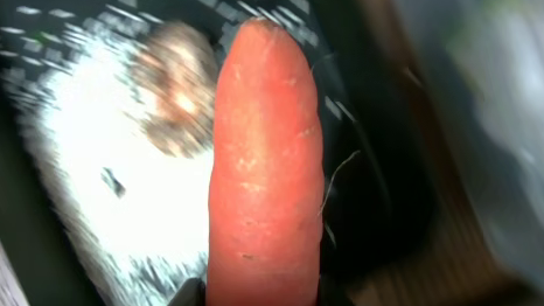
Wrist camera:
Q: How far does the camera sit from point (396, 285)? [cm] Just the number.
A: 20.8
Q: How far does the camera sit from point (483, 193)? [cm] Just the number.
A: 20.5
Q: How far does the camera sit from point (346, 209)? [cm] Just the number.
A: 20.5
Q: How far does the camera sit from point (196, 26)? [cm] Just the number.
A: 19.9
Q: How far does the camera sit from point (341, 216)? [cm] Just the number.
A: 20.5
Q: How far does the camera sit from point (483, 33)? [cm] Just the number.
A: 19.4
